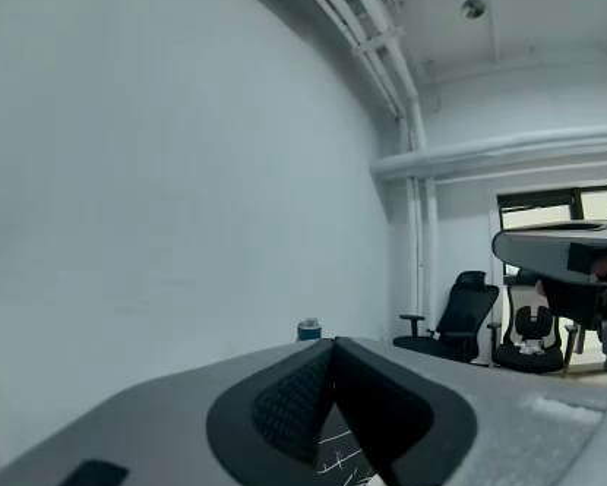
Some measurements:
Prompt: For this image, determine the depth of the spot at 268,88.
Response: Somewhere near 1.04 meters.

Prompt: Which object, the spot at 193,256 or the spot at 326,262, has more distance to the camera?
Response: The spot at 326,262 lies farther out.

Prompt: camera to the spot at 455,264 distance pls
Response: The depth is 1.91 meters.

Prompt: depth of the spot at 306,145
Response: Roughly 1.28 meters from the viewpoint.

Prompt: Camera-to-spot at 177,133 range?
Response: I'd say 0.71 meters.

